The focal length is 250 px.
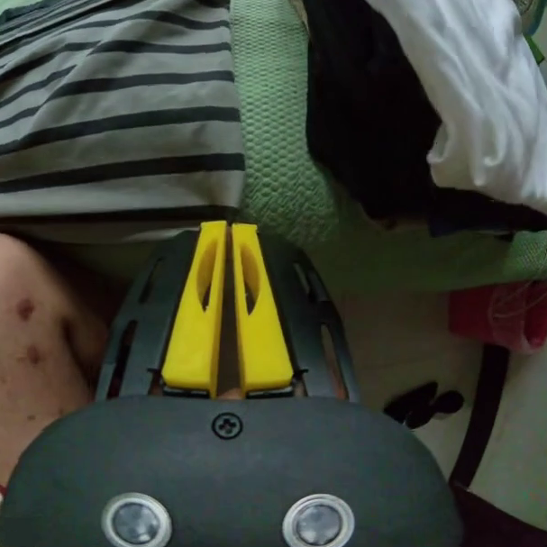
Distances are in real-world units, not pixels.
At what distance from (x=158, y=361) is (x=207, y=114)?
0.141 meters

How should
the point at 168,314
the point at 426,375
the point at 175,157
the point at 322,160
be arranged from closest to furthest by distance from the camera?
the point at 168,314
the point at 175,157
the point at 322,160
the point at 426,375

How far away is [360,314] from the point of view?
0.624 meters

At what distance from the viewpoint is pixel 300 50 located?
0.163 m

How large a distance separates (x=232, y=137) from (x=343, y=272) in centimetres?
12.7

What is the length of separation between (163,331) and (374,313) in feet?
2.100

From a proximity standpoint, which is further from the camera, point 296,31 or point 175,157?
point 296,31

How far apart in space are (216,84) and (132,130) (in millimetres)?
66

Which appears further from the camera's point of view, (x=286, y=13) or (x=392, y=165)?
(x=286, y=13)

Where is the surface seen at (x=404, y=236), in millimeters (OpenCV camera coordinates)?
(105, -26, 188)

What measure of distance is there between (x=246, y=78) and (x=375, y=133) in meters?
0.115

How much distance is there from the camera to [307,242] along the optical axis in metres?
0.175

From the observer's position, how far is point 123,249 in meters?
0.146

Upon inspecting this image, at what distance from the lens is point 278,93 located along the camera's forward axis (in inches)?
6.11

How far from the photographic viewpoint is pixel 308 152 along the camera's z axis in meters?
0.157

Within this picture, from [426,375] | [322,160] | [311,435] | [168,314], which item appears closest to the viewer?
[311,435]

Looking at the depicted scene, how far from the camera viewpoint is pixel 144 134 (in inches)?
4.84

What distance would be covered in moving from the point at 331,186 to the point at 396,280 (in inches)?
4.33

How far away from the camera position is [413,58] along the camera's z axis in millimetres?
52

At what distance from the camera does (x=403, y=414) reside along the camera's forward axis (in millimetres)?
645

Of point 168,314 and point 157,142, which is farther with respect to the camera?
point 157,142

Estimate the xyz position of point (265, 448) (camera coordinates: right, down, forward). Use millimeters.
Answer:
(0, 37, 47)

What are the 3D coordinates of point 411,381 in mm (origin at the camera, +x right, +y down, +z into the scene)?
(403, 319, 656)
